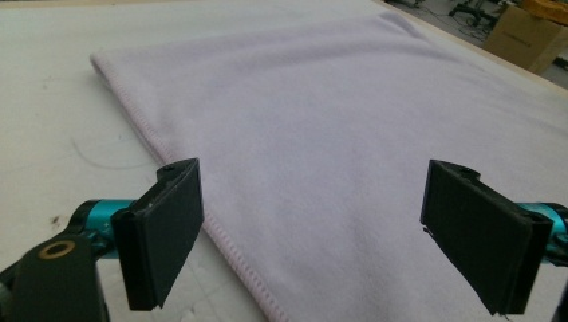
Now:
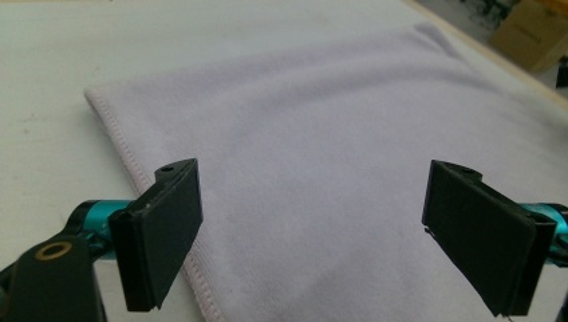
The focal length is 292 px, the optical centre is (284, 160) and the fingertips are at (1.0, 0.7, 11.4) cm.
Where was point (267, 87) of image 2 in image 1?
[241, 56]
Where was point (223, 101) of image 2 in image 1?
[203, 65]
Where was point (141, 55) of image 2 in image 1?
[137, 37]
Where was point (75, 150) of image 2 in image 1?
[84, 98]
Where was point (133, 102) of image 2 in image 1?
[129, 64]
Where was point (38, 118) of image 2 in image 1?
[54, 79]
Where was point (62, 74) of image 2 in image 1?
[72, 51]
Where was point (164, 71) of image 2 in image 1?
[155, 46]
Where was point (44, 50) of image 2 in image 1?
[58, 37]
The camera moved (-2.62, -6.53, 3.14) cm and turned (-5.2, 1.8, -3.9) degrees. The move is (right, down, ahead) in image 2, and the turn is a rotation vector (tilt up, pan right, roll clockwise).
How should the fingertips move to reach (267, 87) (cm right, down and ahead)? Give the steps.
Same point in image 1: (241, 56)
Lens distortion: small
Without the rotation = (241, 56) rotated by (5.2, -1.8, 3.9) degrees = (238, 21)
Parallax in y = 21 - 87 = -66 px
Pixels from centre = 21 - 160 = -139 px
Depth = (focal length × move down - pixels from centre × move ahead) / parallax = (292 × (-6.53) - (-139) × 3.14) / (-66) = (-1906.76 - (-436.46)) / (-66) = -1470.3 / (-66) = 22.3 cm
Right of the camera = (x - centre x) × depth / focal length = (267 - 284) × 22.3 / 292 = -1.3 cm
Down from the camera = (y - centre y) × depth / focal length = (87 - 160) × 22.3 / 292 = -5.6 cm
Offset = (right, down, depth) - fingertips = (-1.3, -5.6, 22.3) - (1.0, 0.7, 11.4) = (-2.3, -6.3, 10.9) cm
Between the fingers? no
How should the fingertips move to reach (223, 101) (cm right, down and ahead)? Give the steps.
Same point in image 1: (203, 65)
Lens distortion: small
Without the rotation = (203, 65) rotated by (5.2, -1.8, 3.9) degrees = (198, 28)
Parallax in y = 28 - 101 = -73 px
Pixels from centre = 28 - 160 = -132 px
Depth = (focal length × move down - pixels from centre × move ahead) / parallax = (292 × (-6.53) - (-132) × 3.14) / (-73) = (-1906.76 - (-414.48)) / (-73) = -1492.28 / (-73) = 20.4 cm
Right of the camera = (x - centre x) × depth / focal length = (223 - 284) × 20.4 / 292 = -4.3 cm
Down from the camera = (y - centre y) × depth / focal length = (101 - 160) × 20.4 / 292 = -4.1 cm
Offset = (right, down, depth) - fingertips = (-4.3, -4.1, 20.4) - (1.0, 0.7, 11.4) = (-5.3, -4.8, 9.0) cm
Between the fingers? no
